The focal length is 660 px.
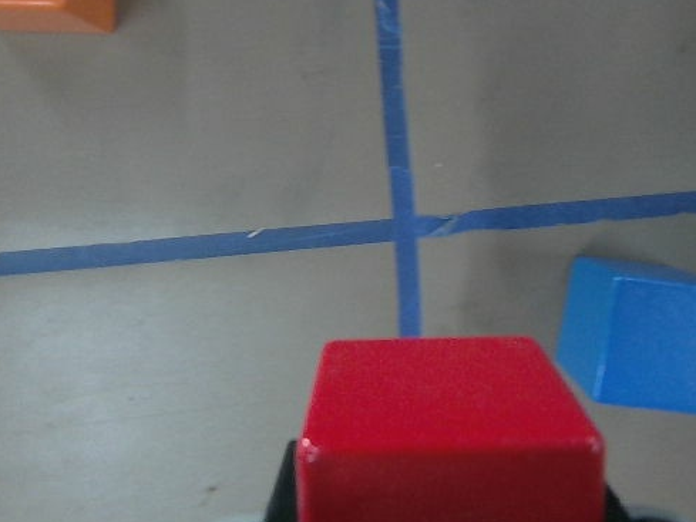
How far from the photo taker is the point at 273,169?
27.9cm

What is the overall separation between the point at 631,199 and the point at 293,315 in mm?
154

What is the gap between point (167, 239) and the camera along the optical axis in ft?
0.93

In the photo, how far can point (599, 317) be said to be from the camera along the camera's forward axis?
0.806ft

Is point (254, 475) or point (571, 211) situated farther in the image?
point (254, 475)

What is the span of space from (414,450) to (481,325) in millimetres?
178

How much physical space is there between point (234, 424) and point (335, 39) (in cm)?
17.1

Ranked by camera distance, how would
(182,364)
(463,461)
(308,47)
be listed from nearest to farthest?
(463,461)
(308,47)
(182,364)

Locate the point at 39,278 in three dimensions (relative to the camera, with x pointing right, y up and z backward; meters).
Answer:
(-0.130, -0.007, -0.288)

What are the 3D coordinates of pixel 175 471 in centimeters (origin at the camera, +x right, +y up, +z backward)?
(-7.6, -9.3, -30.1)

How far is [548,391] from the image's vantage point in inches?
5.16

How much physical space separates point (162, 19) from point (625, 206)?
209 millimetres

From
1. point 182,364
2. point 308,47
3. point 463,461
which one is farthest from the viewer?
point 182,364

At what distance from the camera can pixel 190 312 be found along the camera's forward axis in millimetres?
289

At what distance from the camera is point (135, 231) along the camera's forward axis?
11.18 inches

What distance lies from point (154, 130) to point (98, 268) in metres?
0.06

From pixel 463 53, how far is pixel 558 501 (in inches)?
7.90

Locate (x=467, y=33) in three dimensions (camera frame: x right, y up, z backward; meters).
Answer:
(0.050, 0.094, -0.269)

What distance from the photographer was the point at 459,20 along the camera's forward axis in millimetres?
268

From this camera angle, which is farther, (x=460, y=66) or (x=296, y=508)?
(x=460, y=66)

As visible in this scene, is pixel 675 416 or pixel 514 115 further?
pixel 675 416

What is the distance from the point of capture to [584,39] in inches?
10.58

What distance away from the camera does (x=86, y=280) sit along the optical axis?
0.29m
